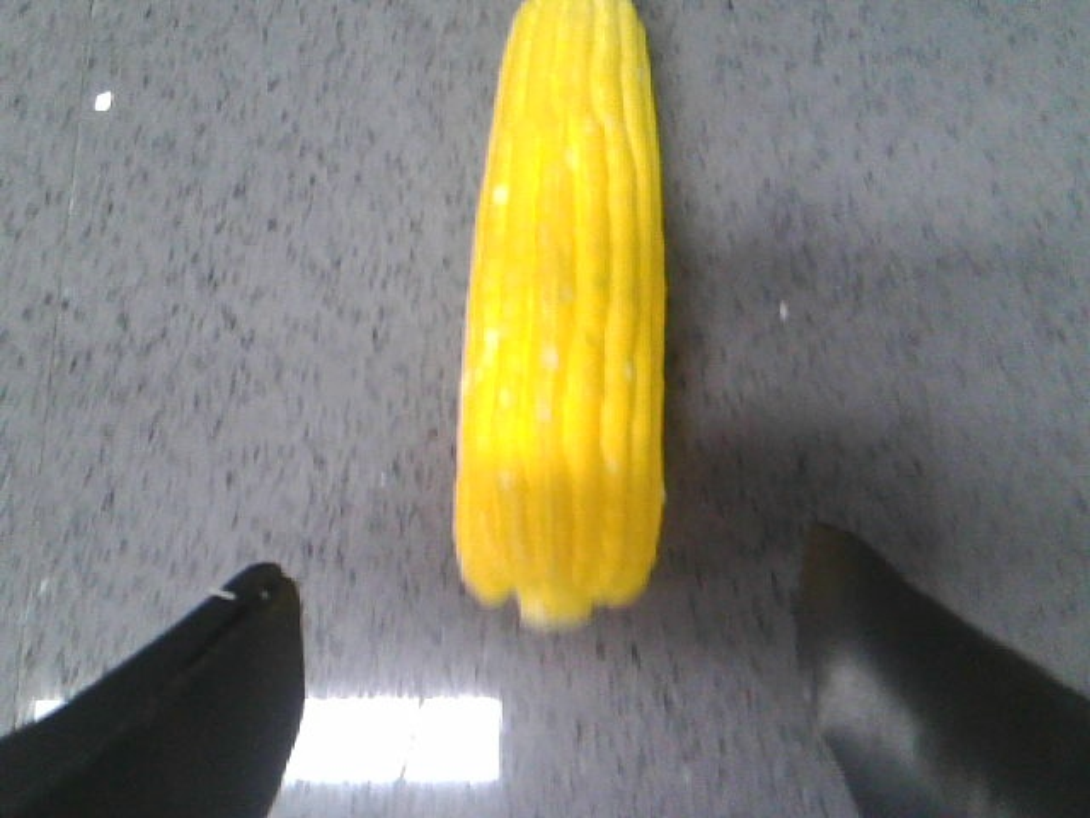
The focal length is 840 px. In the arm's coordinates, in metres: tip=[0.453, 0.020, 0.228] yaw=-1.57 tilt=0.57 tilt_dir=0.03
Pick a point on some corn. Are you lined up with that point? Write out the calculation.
Corn: at (557, 493)
Going straight down, the gripper lands at: (565, 601)
Offset right in the picture: about -0.001 m
Offset up in the picture: about 0.024 m
Picture right, in the arm's axes = (cos(yaw), sin(yaw)) = (cos(-1.57), sin(-1.57)) = (0.001, -1.000)
Picture up, in the arm's axes = (-sin(yaw), cos(yaw)) = (1.000, 0.001)
Move = offset right * picture right + offset up * picture up = -0.001 * (0.001, -1.000) + 0.024 * (1.000, 0.001) = (0.024, 0.001) m
Target = tip + move = (0.453, 0.020) + (0.024, 0.001) = (0.477, 0.021) m
Distance to move = sqrt(0.024^2 + 0.001^2) = 0.024 m
Lined up (within 0.02 m)? 0.024 >= 0.02, so no
